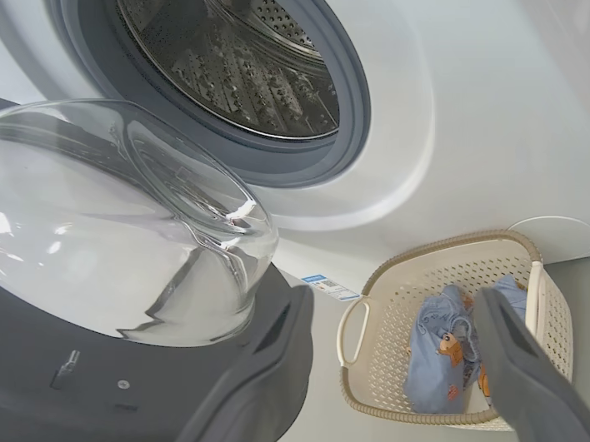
Q: Can you see whether the spot at (347,172) or the spot at (337,66) is farther from the camera?
A: spot at (347,172)
Q: Can you see whether the spot at (332,113) or the spot at (440,192) is farther from the camera?
A: spot at (332,113)
Q: Can you see whether the spot at (353,279) or the spot at (121,28) is farther from the camera?
A: spot at (353,279)
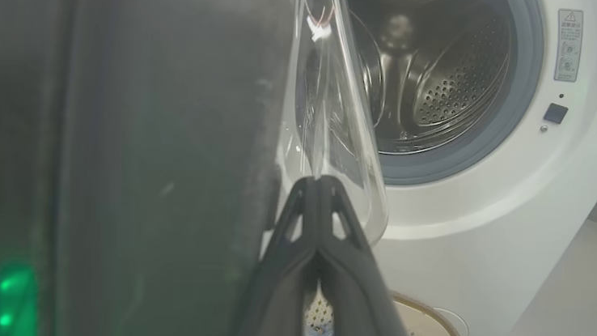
Q: Can you see whether the spot at (403,154) or the spot at (399,43) is farther from the camera?
A: spot at (399,43)
Q: Can you see whether the spot at (412,278) or the spot at (512,222) is farther from the camera?
A: spot at (412,278)
Q: Can you see whether the spot at (594,274) or the spot at (493,95) is farther from the camera?
A: spot at (594,274)
